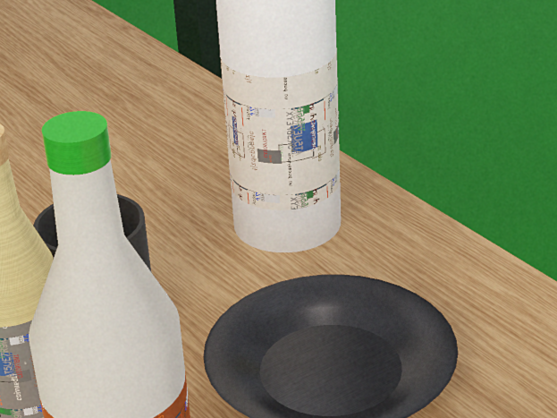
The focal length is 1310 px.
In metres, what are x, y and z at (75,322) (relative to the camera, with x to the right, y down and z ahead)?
(-0.097, 0.054, 0.628)

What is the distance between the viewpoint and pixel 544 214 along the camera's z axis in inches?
102.88

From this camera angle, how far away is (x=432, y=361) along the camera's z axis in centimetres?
89.6

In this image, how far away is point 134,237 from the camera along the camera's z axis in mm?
883

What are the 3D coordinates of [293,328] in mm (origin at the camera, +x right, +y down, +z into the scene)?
(11, 87, 948)

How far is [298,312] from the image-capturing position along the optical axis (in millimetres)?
956

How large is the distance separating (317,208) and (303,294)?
0.293 ft

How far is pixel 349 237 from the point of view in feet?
3.454

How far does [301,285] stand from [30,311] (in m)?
0.246

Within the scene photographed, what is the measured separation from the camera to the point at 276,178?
1003mm

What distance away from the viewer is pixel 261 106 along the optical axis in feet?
3.186

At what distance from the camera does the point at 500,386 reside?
892 millimetres

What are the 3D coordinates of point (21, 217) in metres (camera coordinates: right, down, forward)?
(-0.152, 0.005, 0.774)

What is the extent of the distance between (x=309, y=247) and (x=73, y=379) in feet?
1.403

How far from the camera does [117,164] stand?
3.836ft
